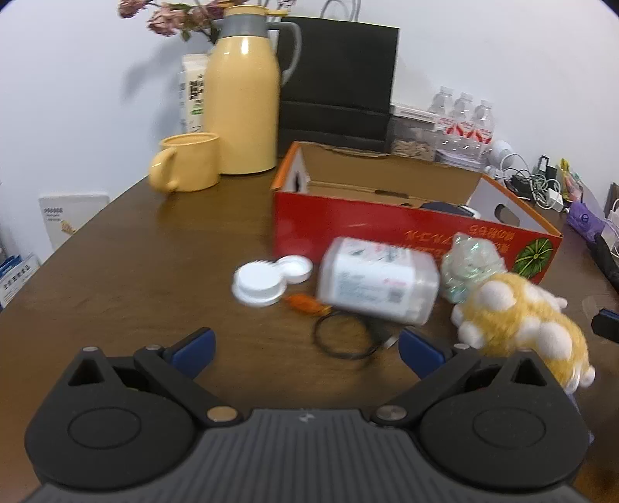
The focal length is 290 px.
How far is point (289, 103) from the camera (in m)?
0.545
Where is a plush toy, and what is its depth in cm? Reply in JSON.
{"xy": [508, 315], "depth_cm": 13.5}
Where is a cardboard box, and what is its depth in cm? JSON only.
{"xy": [344, 187], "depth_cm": 45.3}
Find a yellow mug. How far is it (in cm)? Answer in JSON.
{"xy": [185, 165], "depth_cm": 38.2}
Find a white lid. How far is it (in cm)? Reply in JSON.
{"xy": [259, 285], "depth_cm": 21.8}
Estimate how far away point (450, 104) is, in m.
0.596
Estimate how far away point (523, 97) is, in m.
0.560
